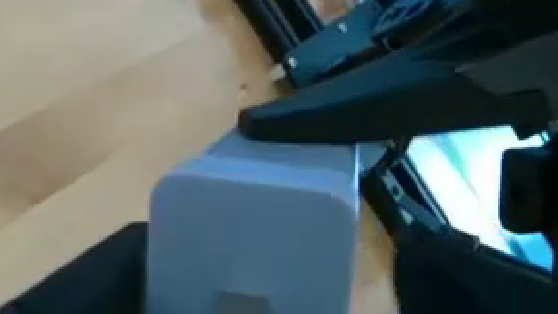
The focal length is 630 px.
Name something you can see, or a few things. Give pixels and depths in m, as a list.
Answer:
- block closely [171,293]: 0.085 m

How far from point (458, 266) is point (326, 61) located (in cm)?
47.9

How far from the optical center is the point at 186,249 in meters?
0.08

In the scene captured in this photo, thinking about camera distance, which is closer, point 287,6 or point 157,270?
point 157,270

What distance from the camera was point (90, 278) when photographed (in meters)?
0.08

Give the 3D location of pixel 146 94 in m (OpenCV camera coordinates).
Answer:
(-0.095, -0.045, 0.441)

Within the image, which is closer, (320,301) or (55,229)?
(320,301)

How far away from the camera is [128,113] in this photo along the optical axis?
0.42 m

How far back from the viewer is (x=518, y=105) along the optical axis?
0.12 meters

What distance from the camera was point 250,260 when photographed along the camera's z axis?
0.274ft

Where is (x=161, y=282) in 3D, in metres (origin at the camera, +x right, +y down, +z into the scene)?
(-0.016, 0.017, 0.085)

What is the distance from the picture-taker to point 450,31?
143 millimetres

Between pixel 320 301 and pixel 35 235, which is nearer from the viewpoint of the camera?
pixel 320 301

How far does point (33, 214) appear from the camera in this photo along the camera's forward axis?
34.5 centimetres

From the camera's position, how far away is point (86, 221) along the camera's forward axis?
367 mm

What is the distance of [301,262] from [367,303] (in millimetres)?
462

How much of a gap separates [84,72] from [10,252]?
0.444 ft
